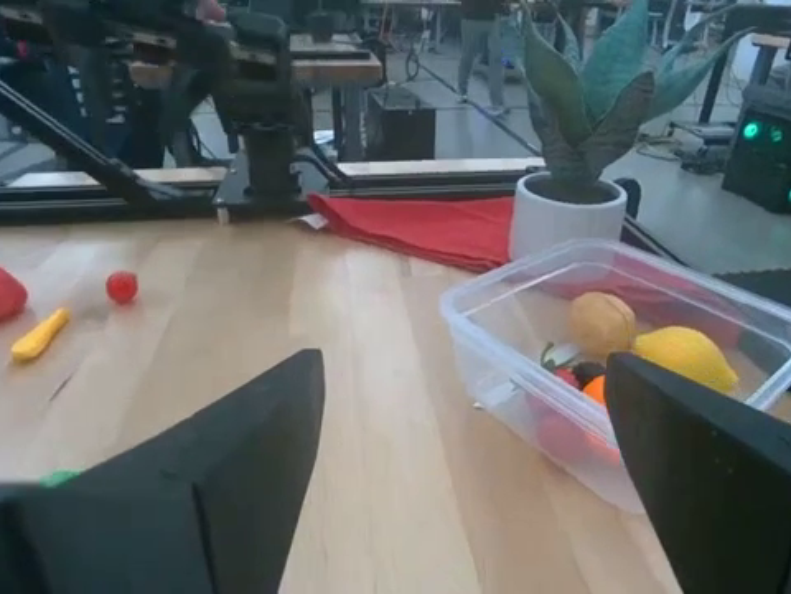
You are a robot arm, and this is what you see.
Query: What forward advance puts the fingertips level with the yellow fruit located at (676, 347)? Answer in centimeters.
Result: 20.7 centimeters more.
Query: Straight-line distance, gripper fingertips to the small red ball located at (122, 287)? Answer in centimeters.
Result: About 41.5 centimeters straight-line.
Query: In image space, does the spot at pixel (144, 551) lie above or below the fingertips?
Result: The spot at pixel (144, 551) appears below the fingertips in the picture.
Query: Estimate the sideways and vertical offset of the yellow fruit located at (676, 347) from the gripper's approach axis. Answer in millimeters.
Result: The in-plane displacement from the gripper axis to the yellow fruit located at (676, 347) amounts to 152 millimeters to the right and 96 millimeters down.
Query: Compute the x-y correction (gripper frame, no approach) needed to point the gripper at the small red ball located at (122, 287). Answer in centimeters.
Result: It's 25.5 centimeters to the left and 9.5 centimeters down.
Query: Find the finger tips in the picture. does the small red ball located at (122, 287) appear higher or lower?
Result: The small red ball located at (122, 287) is higher in the picture.
